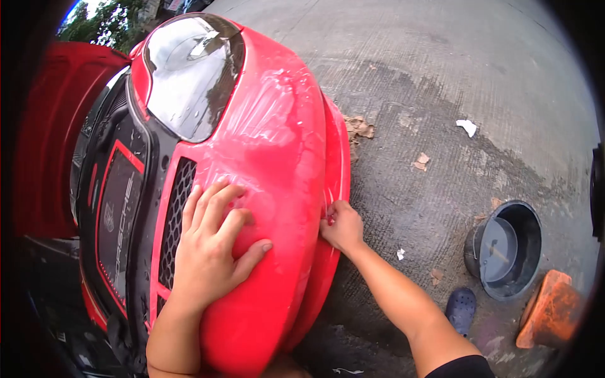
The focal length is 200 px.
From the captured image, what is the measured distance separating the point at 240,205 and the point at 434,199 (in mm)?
645

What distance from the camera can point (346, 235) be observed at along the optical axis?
42.0 centimetres

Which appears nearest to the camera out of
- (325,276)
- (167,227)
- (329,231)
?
(167,227)

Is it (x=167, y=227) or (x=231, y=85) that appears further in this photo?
(x=231, y=85)

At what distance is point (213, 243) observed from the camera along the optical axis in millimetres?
194

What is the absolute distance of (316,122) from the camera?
33.4 centimetres

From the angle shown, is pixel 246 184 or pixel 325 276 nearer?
pixel 246 184

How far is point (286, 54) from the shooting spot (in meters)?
0.350

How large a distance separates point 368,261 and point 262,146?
0.304 metres

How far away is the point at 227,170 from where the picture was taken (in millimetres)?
261

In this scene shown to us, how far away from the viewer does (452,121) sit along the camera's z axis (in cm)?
60.5

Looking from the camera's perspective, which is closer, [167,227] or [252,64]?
[167,227]

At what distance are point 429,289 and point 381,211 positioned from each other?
1.148ft

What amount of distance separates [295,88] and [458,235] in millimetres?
683

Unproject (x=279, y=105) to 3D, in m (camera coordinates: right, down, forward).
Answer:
(-0.050, -0.146, 0.301)

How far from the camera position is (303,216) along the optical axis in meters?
0.291

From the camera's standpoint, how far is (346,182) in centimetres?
52.8

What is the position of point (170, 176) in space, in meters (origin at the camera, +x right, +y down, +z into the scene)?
(-0.209, -0.025, 0.239)

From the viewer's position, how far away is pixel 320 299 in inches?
18.97

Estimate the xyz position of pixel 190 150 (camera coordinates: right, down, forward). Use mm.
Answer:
(-180, -63, 249)

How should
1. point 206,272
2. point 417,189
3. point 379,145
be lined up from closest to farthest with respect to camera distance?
point 206,272 → point 417,189 → point 379,145

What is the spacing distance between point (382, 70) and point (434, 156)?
1.673 feet

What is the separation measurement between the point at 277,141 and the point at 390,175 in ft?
1.774
